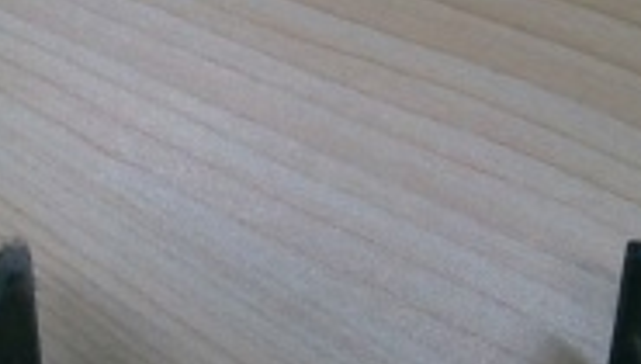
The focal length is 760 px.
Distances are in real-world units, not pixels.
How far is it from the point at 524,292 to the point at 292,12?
66mm

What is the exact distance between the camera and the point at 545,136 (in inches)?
5.11

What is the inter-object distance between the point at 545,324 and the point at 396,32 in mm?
59

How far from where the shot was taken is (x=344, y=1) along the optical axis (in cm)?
14.4

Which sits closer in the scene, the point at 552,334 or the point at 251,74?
the point at 552,334

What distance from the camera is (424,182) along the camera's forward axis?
4.86 inches

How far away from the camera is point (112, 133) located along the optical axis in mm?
125

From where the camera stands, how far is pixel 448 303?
0.368 ft

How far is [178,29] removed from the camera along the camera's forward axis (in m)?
0.138

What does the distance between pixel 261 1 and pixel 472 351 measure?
0.246 ft

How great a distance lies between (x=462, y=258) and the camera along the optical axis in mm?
116

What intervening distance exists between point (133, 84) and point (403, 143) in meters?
0.048

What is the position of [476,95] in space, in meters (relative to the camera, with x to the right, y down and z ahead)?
(0.027, -0.015, 0.134)

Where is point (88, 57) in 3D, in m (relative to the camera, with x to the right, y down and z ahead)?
(-0.042, -0.022, 0.133)

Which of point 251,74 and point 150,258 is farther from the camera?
point 251,74

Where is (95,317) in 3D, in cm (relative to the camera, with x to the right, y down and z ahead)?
(-3.3, 2.0, 10.7)

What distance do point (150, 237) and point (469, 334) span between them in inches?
1.96

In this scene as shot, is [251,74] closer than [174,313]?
No

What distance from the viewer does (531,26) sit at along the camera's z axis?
0.472 ft

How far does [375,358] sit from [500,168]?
4.0 cm

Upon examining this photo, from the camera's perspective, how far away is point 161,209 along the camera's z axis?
0.117 m
